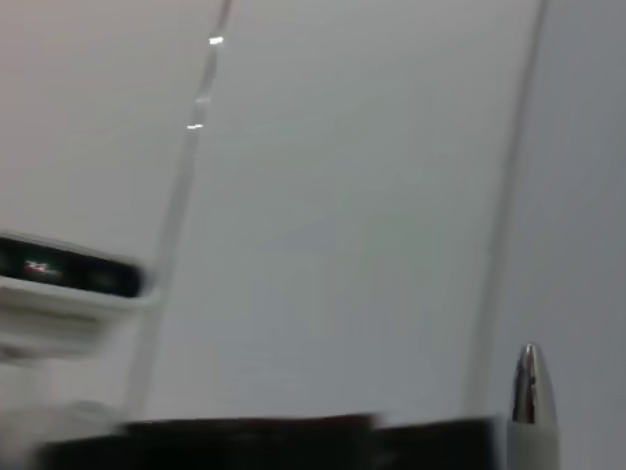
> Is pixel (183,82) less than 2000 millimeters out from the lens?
Yes
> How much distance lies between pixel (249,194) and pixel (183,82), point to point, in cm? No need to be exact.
13
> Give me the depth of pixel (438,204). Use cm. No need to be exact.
88
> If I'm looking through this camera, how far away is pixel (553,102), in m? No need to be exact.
0.87
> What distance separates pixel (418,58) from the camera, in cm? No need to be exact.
88
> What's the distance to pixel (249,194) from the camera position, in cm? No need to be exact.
83
